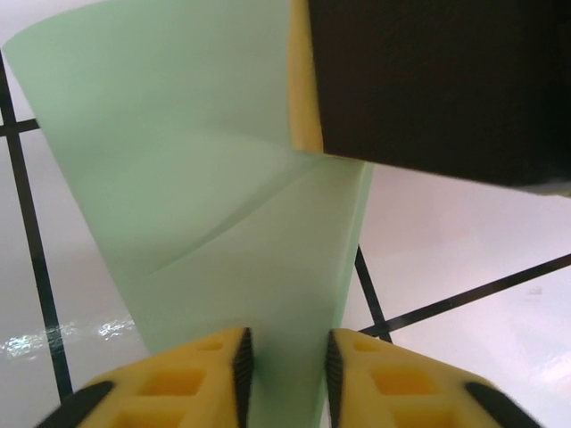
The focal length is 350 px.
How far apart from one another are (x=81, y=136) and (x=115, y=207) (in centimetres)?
2.8

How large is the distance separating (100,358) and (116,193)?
0.172 ft

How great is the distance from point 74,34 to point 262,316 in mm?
120

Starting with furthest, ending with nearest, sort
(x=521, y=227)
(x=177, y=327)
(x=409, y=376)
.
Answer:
(x=521, y=227) → (x=177, y=327) → (x=409, y=376)

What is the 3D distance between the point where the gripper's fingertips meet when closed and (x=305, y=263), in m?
0.031

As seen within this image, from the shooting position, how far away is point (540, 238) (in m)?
0.133

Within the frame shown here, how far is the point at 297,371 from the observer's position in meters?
0.111

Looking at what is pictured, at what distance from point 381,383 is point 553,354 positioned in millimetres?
95

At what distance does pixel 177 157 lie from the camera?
12.2cm

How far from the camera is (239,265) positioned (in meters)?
0.116

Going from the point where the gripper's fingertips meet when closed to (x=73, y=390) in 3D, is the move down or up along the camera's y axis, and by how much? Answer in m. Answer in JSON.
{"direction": "down", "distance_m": 0.018}

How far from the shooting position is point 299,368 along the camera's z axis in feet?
0.364

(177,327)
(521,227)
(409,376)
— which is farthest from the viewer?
(521,227)

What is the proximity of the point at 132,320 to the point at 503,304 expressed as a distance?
12.8 centimetres

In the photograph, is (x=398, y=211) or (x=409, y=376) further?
(x=398, y=211)

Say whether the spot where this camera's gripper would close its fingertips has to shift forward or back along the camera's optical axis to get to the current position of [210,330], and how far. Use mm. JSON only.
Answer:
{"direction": "forward", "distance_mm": 18}

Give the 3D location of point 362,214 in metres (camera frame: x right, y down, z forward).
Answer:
(0.028, -0.001, 0.126)

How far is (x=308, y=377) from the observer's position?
0.111m

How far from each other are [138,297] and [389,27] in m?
0.102

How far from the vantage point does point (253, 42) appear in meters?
0.134

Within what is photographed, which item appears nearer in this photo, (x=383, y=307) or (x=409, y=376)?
(x=409, y=376)

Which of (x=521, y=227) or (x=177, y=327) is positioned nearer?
(x=177, y=327)

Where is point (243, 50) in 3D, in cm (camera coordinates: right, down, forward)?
(-1.5, -6.3, 13.3)

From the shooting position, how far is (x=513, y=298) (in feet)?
0.418

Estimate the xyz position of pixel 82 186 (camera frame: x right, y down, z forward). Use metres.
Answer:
(-0.067, -0.010, 0.117)

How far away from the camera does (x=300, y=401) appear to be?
109 mm

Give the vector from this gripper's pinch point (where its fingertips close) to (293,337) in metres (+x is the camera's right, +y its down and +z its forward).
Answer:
(0.002, 0.005, 0.019)
